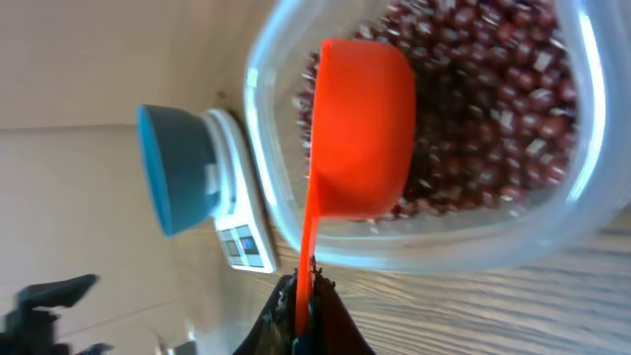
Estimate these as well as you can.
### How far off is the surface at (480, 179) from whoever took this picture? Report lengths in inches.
4.4 inches

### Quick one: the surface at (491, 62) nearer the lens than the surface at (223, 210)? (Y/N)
Y

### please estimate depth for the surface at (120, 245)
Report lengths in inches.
40.1 inches

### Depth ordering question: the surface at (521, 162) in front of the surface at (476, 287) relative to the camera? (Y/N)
Y

